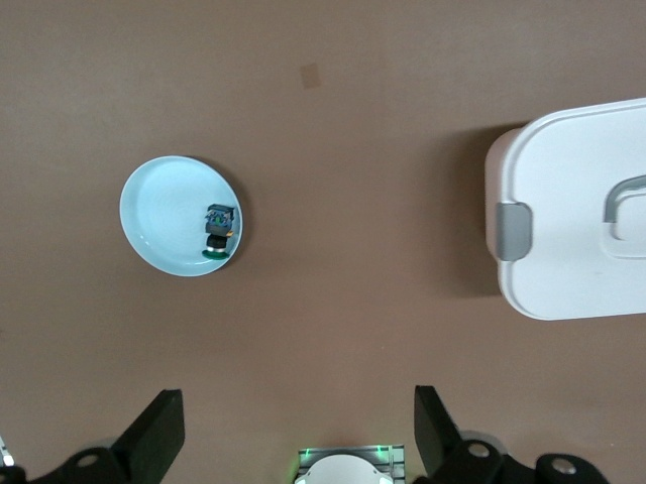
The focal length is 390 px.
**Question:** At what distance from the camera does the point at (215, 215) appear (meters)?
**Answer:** Close to 0.567 meters.

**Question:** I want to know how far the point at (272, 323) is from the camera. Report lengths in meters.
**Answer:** 0.646 meters.

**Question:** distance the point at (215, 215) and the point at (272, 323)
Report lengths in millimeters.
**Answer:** ~202 millimeters

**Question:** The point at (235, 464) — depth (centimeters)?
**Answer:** Roughly 74.9 centimeters.

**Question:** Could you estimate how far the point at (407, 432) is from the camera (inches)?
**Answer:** Somewhere near 27.6 inches.

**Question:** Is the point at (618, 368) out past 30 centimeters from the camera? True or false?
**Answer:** true

